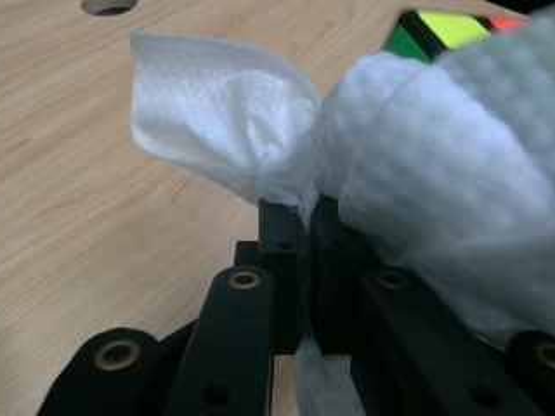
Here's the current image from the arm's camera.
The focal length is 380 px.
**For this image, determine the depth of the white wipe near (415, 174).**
Approx. 7.3 cm

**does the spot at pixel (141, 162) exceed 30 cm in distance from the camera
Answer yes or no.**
No

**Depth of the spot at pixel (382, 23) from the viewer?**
Approx. 33.3 cm

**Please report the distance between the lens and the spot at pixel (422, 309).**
Approx. 6.5 cm

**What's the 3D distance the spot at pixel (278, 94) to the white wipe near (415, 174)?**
Approx. 5.2 cm

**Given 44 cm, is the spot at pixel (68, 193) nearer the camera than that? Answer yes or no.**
Yes

